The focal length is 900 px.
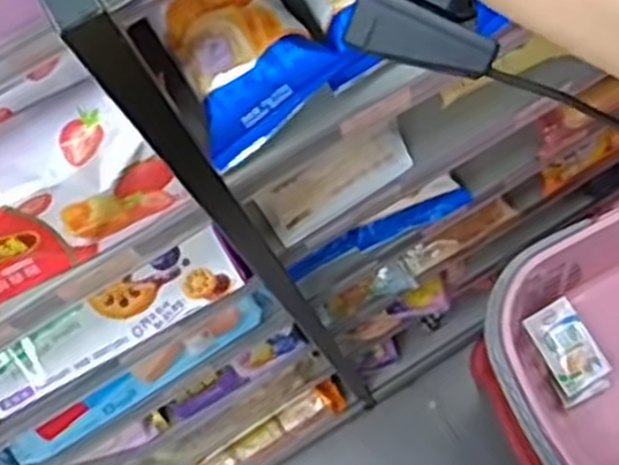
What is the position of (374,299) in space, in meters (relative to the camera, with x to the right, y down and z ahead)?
(0.081, 0.083, 1.118)

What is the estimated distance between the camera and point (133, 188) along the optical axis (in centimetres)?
57.4

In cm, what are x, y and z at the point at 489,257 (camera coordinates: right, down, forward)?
(27.8, 4.0, 137.8)

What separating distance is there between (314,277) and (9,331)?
40.7 cm

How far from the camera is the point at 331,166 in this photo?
76.7cm

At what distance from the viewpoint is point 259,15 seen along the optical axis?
1.928ft

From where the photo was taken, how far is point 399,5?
0.411 meters

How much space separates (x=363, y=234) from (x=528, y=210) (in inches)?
11.50

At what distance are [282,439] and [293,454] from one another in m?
0.252

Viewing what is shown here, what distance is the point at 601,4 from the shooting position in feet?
1.192

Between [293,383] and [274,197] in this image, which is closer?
[274,197]

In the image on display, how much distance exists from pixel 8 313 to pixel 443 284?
2.638ft

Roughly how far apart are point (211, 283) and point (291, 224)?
0.087 m

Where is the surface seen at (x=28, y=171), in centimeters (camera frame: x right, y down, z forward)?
(-15.8, -3.5, 53.9)

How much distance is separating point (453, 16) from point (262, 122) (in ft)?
0.724

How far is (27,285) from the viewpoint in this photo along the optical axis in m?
0.613

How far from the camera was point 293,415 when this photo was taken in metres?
1.445

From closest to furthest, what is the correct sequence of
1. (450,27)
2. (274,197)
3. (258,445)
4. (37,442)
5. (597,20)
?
1. (597,20)
2. (450,27)
3. (274,197)
4. (37,442)
5. (258,445)

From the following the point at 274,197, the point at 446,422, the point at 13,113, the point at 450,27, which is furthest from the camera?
the point at 446,422

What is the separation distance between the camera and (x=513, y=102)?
2.610 feet

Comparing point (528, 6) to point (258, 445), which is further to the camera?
point (258, 445)

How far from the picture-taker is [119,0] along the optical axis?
47.2cm

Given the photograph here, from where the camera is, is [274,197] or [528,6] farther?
[274,197]
